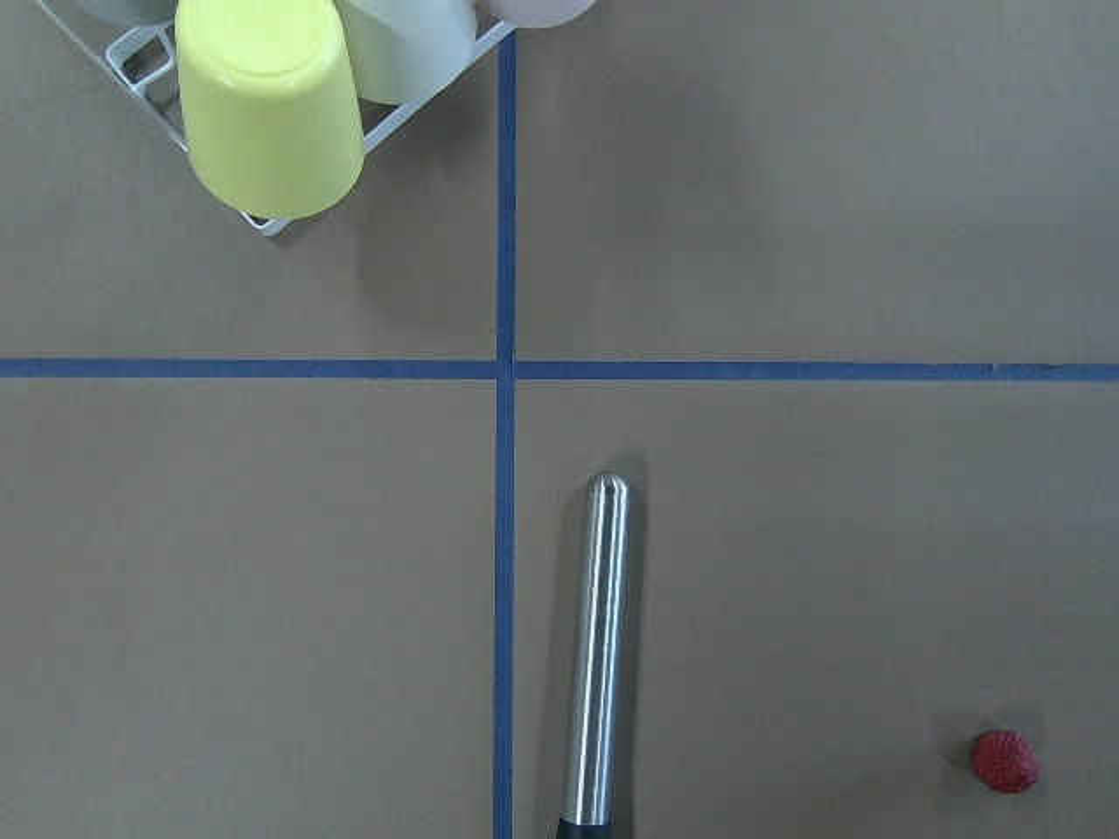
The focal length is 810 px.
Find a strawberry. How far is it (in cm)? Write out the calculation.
Location: (1002, 761)
Endpoints: (1004, 729), (1004, 792)
Apparent span = 792 - 729 = 63 px
Real span: about 3.0 cm
Depth = focal length * real span / apparent span = 810 * 3.0 / 63 = 38.6 cm
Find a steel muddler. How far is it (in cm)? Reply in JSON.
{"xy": [598, 665], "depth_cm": 40.9}
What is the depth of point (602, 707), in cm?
40.7
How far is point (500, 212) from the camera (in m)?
0.442
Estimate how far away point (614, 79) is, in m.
0.449
